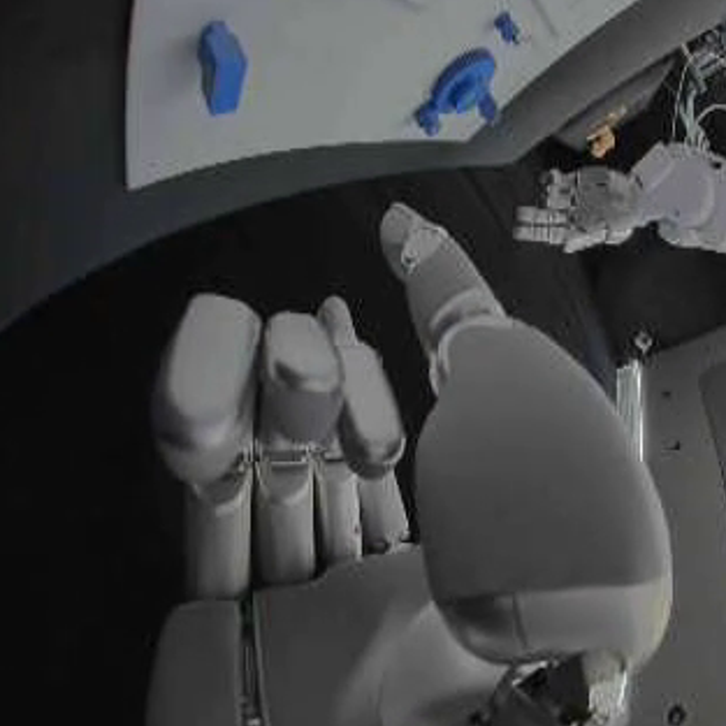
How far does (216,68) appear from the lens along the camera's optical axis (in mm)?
88

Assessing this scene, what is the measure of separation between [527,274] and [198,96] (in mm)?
1604

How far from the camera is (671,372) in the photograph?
1.707m

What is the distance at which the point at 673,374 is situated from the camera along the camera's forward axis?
1673mm

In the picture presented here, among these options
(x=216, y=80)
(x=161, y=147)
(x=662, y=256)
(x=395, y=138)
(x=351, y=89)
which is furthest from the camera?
(x=662, y=256)

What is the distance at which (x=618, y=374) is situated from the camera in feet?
7.194

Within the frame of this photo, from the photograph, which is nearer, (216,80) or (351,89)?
(216,80)

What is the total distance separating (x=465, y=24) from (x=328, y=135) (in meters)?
0.119

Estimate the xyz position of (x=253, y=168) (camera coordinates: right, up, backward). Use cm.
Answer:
(-8.4, 11.5, -21.3)

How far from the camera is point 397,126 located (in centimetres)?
25.3

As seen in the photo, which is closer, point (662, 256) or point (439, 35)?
point (439, 35)

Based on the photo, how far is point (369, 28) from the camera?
0.447ft

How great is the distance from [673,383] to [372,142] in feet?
9.018

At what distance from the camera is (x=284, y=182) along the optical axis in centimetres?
25.4

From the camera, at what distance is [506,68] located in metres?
0.233

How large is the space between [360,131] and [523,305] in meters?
1.323

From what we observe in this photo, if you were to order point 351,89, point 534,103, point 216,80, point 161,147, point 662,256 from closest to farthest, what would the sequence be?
point 216,80 < point 161,147 < point 351,89 < point 534,103 < point 662,256

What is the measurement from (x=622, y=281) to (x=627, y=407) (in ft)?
2.749

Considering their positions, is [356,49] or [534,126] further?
[534,126]

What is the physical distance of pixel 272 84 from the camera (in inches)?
5.61

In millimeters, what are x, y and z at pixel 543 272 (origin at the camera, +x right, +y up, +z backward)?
(1001, 416, -1534)

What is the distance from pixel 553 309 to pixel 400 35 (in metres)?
1.710

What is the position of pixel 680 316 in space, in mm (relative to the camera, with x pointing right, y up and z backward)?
(2535, 320, -1669)
